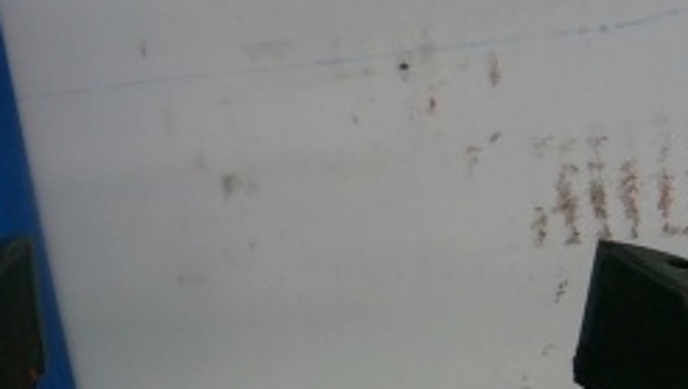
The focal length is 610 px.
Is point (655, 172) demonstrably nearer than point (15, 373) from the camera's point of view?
No

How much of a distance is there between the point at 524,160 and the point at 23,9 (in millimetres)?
192

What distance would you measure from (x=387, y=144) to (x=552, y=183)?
0.062m

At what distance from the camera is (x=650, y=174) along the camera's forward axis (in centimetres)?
24.1

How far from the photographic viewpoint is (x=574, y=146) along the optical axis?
237mm

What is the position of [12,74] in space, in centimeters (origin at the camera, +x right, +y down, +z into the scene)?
(-12.4, -4.5, 21.2)

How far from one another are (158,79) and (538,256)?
0.157 m

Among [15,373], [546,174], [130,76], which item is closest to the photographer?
[15,373]

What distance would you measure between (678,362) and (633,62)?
0.593 feet

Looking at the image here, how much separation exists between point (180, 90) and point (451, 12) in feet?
0.330

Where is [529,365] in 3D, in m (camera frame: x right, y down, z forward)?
(0.072, 0.068, 0.250)

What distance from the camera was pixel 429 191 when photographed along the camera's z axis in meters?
0.235

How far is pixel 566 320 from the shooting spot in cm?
24.8

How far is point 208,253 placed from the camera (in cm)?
23.1

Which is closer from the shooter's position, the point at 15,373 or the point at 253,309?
the point at 15,373

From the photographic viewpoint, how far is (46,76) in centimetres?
21.4

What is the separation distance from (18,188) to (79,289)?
0.048 m

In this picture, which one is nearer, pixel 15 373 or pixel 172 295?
pixel 15 373

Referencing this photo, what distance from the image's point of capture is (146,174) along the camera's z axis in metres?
0.224

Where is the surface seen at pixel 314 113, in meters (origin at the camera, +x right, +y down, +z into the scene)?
(-0.012, -0.030, 0.226)

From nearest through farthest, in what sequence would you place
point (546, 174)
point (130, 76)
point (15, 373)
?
point (15, 373), point (130, 76), point (546, 174)

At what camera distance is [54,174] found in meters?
0.220

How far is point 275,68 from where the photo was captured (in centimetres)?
22.2
